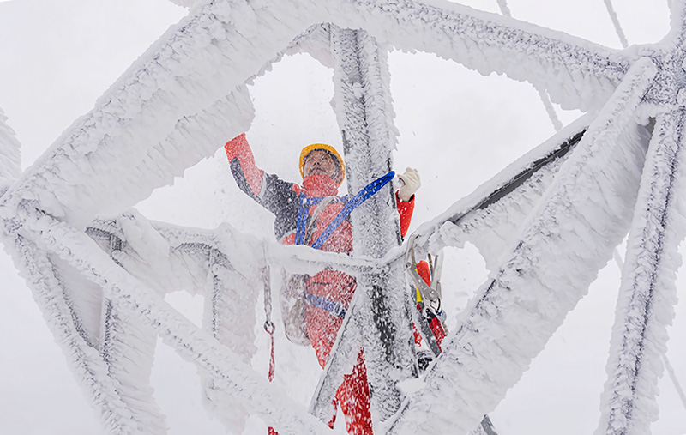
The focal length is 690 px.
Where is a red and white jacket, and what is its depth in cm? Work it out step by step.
Pixel: (290, 201)
Opposite edges: (231, 170), (403, 235)
Size in pixels = √((403 - 231)² + (235 - 170)²) = 184 px
Physical size ≈ 88.6 cm
Depth = focal length · physical size / size in pixels = 690 · 88.6 / 184 = 332.2 cm
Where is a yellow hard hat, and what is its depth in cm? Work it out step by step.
Pixel: (324, 148)
Opposite edges: (300, 152), (345, 164)
Size in pixels = √((345 - 300)² + (164 - 152)²) = 47 px
Physical size ≈ 23.2 cm
Depth = focal length · physical size / size in pixels = 690 · 23.2 / 47 = 340.6 cm
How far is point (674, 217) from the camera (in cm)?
136.2
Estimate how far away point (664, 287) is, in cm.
134.2
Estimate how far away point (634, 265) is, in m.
1.360
